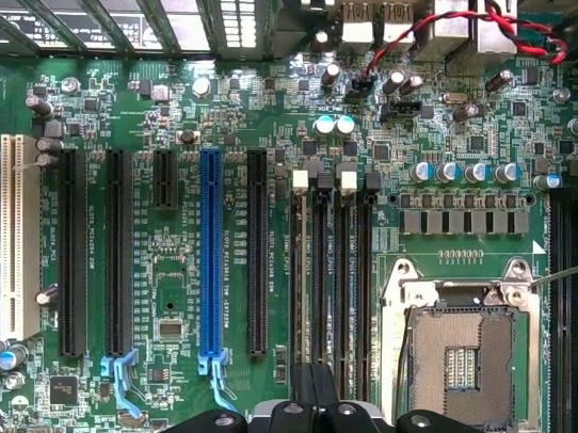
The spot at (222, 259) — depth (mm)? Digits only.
188
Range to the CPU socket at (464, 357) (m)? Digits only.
0.198
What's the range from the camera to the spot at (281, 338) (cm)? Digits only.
19.3
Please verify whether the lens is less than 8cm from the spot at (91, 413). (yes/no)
no
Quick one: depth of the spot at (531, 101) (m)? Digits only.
0.203
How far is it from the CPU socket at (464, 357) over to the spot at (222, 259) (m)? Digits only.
0.123
